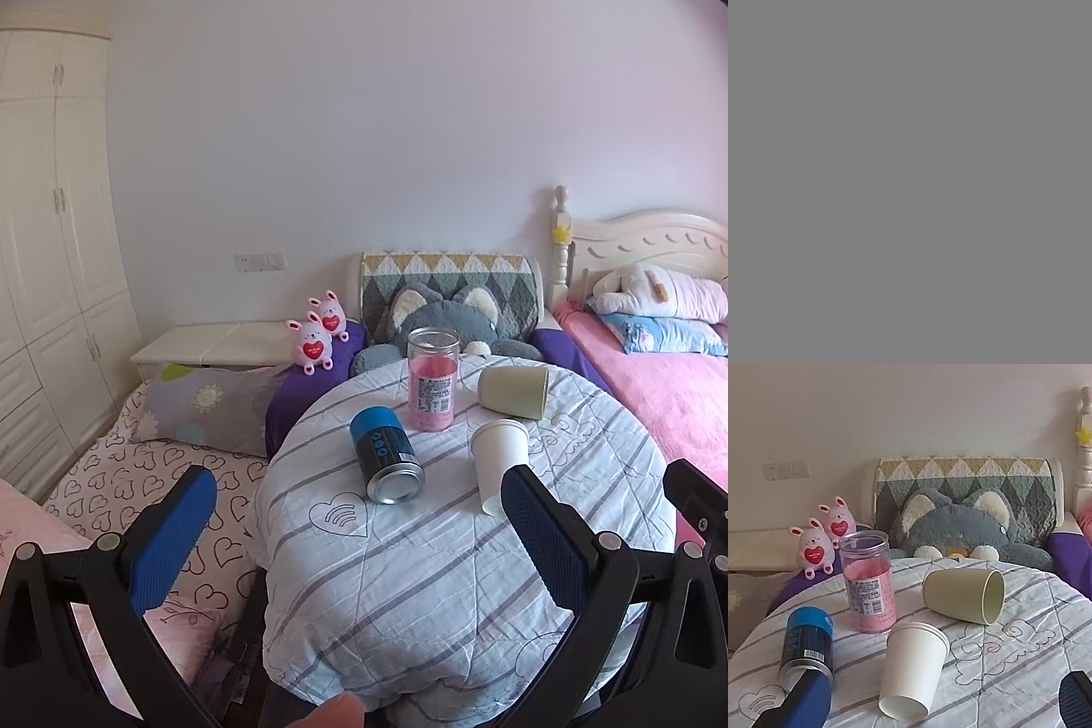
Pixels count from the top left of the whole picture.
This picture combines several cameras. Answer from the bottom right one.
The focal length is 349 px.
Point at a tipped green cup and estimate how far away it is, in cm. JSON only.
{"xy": [964, 595], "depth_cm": 47.6}
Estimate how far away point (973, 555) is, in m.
1.11
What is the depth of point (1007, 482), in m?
1.22
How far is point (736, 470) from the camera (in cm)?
151.9
